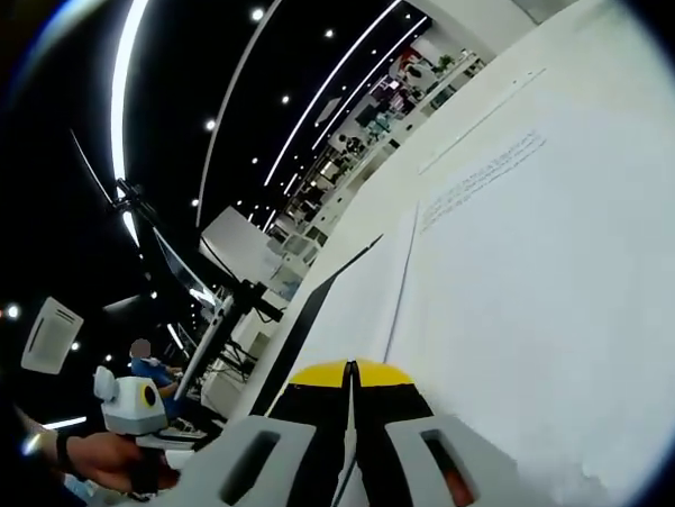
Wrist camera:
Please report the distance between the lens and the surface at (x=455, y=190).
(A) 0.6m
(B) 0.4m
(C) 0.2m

(C)

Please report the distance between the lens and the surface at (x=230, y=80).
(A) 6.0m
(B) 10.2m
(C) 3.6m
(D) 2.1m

(D)

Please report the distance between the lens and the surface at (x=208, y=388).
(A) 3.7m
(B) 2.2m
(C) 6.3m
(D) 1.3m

(D)

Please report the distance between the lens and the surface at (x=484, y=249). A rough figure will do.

0.1m.

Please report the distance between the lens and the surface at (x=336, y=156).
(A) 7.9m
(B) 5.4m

(B)

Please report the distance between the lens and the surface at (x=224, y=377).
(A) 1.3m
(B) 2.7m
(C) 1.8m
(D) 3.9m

(A)

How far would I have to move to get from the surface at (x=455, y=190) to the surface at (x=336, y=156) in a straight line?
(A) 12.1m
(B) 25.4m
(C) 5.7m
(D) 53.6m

(C)

